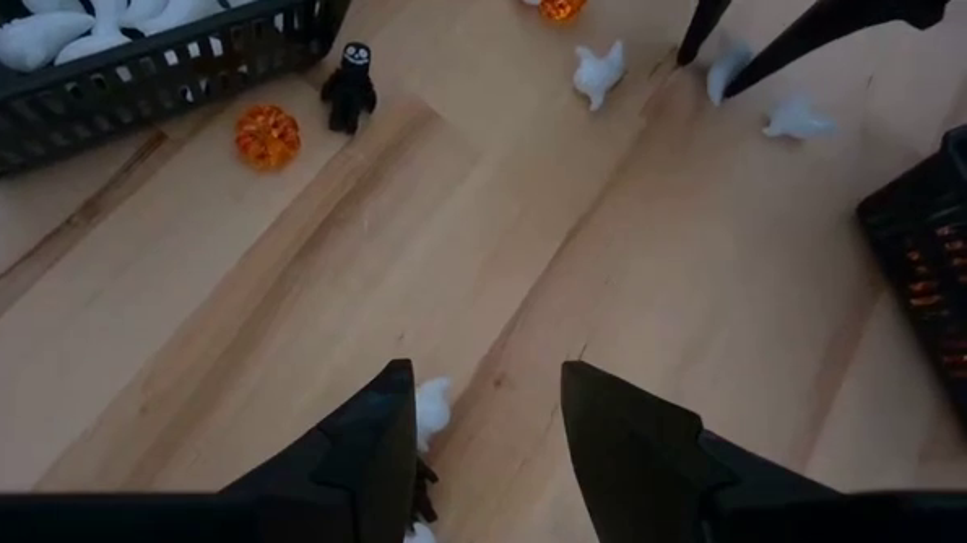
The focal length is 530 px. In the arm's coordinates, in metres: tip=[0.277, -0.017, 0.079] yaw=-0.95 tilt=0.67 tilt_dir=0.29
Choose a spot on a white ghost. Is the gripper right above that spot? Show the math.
White ghost: pixel (434, 412)
Going straight down, the gripper lands at: (427, 411)
Offset right in the picture ≈ 0.002 m
Offset up in the picture ≈ 0.000 m
Picture right, in the arm's axes = (cos(yaw), sin(yaw)) = (cos(-0.95), sin(-0.95)) = (0.582, -0.813)
Picture up, in the arm's axes = (-sin(yaw), cos(yaw)) = (0.813, 0.582)
Move = offset right * picture right + offset up * picture up = 0.002 * (0.582, -0.813) + 0.000 * (0.813, 0.582) = (0.001, -0.002) m
New position = tip + move = (0.277, -0.017) + (0.001, -0.002) = (0.278, -0.019) m
Distance to move = sqrt(0.001^2 + (-0.002)^2) = 0.002 m
Lined up (within 0.02 m)? 0.002 < 0.02, so yes
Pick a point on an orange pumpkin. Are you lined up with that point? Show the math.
Orange pumpkin: pixel (267, 137)
Going straight down, the gripper lands at: (427, 411)
Offset right in the picture ≈ -0.061 m
Offset up in the picture ≈ 0.097 m
Picture right, in the arm's axes = (cos(yaw), sin(yaw)) = (cos(-0.95), sin(-0.95)) = (0.582, -0.813)
Picture up, in the arm's axes = (-sin(yaw), cos(yaw)) = (0.813, 0.582)
Move = offset right * picture right + offset up * picture up = -0.061 * (0.582, -0.813) + 0.097 * (0.813, 0.582) = (0.043, 0.106) m
New position = tip + move = (0.277, -0.017) + (0.043, 0.106) = (0.320, 0.089) m
Distance to move = sqrt(0.043^2 + 0.106^2) = 0.114 m
Lined up (within 0.02 m)? 0.114 >= 0.02, so no
